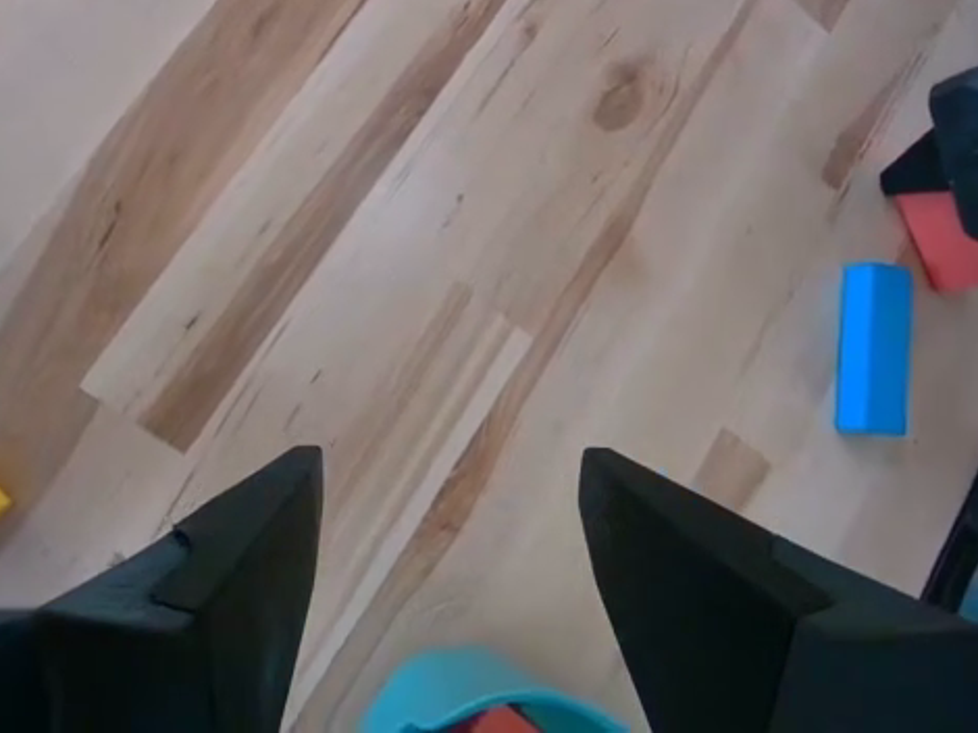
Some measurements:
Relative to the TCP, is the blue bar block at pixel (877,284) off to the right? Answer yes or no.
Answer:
yes
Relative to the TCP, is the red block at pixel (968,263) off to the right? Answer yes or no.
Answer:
yes
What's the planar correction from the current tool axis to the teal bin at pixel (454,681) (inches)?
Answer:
0.3 inches right / 4.6 inches down
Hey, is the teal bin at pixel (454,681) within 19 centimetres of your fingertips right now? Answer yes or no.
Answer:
yes
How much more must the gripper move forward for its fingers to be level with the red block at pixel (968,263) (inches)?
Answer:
about 8.8 inches
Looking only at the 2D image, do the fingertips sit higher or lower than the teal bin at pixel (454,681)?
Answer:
higher
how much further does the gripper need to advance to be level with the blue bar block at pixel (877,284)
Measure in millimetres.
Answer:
about 196 millimetres
